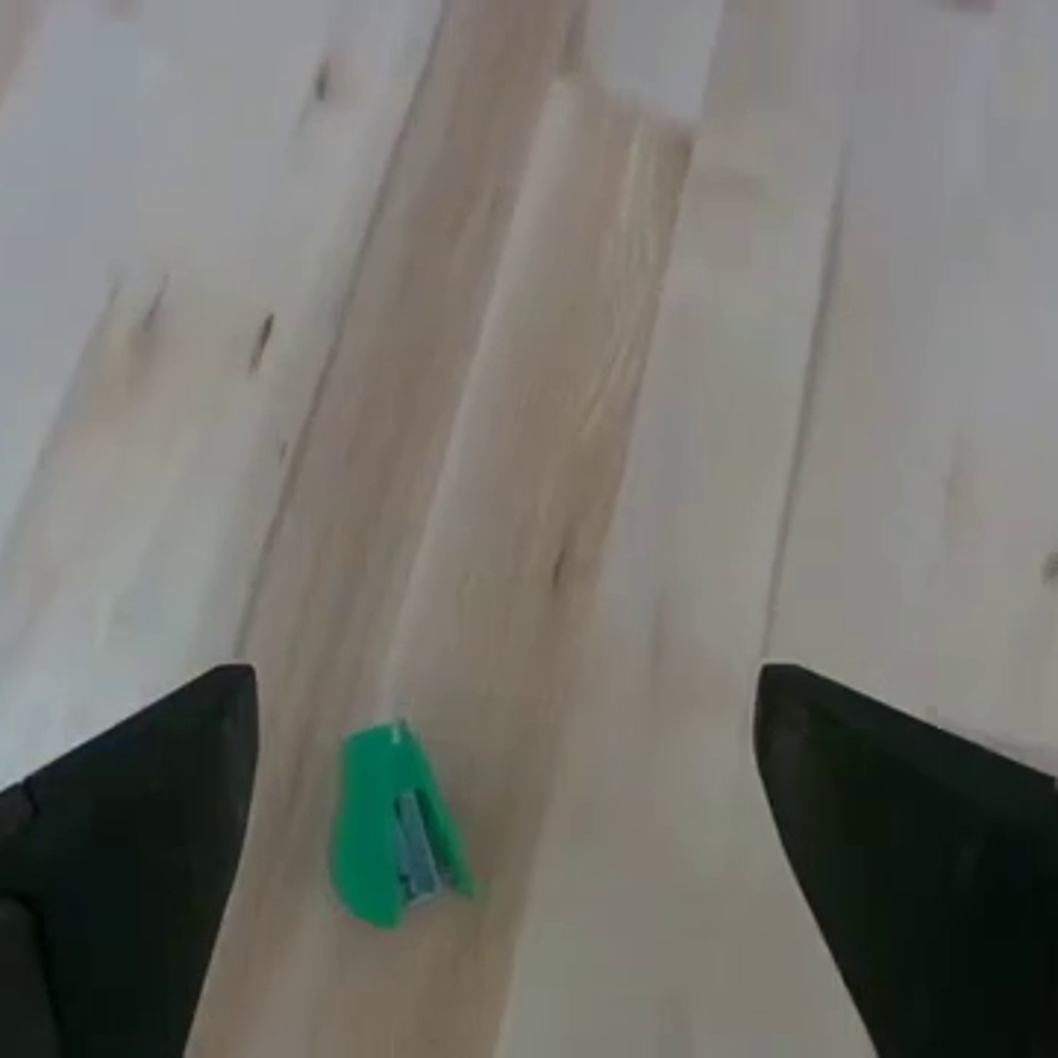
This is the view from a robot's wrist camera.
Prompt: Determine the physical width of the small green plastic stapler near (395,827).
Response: 1.0 in.

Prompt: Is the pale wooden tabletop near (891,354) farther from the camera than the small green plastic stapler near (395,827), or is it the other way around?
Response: The pale wooden tabletop.

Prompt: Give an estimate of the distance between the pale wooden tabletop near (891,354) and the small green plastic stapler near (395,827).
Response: 7.4 in.

